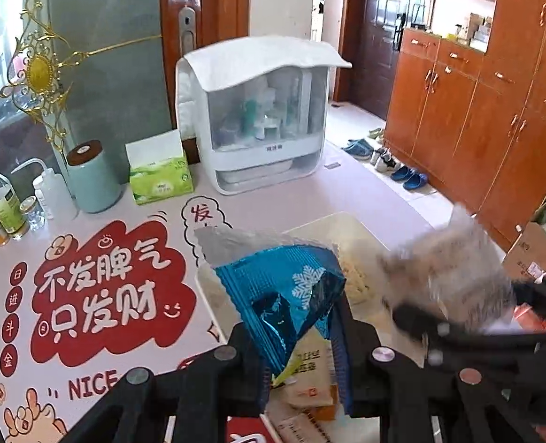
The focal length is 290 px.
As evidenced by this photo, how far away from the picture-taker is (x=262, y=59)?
1.413ft

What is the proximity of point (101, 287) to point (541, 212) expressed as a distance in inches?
74.79

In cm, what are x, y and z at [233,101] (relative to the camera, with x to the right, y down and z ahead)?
(-7.2, -20.9, 47.3)

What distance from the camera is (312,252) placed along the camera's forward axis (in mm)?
91

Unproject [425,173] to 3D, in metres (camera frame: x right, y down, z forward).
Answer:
(1.112, -0.363, 1.896)

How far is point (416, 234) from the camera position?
1.669 ft

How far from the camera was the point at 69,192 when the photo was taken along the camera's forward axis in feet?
1.741

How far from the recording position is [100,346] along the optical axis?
1.123 feet

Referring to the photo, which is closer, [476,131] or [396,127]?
[476,131]

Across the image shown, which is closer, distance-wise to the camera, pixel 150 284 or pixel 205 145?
pixel 150 284

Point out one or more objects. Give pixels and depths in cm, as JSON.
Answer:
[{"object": "white cabinet", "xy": [254, 120], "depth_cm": 51.6}, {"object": "green tissue box", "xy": [160, 181], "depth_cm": 55.7}, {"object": "crumpled blue foil snack packet", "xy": [287, 298], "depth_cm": 8.1}, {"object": "mint canister", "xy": [92, 181], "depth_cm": 51.4}, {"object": "red-printed cartoon mat", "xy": [103, 294], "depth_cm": 41.0}]

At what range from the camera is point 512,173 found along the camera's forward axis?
1.227 m

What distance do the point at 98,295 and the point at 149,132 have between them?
0.402 meters

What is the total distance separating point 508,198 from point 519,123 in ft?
1.514

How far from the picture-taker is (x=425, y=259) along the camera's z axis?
0.157 meters

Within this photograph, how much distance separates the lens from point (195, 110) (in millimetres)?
535

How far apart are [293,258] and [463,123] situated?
1.913 m

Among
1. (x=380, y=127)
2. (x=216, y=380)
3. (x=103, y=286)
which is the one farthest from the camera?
(x=380, y=127)
